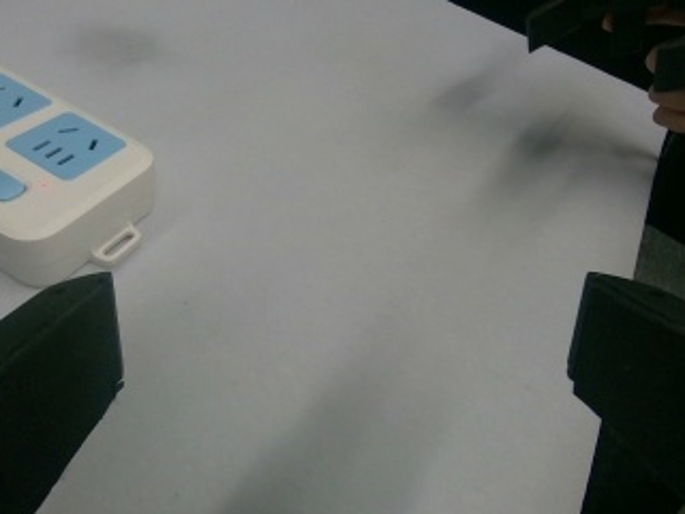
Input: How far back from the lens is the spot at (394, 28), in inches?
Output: about 17.1 inches
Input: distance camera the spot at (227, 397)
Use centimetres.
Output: about 16.3 centimetres
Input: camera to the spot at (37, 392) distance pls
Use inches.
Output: about 2.4 inches
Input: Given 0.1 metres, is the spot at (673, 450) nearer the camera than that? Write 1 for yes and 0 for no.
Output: 1
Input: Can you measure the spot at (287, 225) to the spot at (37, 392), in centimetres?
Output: about 17.2 centimetres
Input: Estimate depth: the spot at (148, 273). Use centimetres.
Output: about 18.7 centimetres
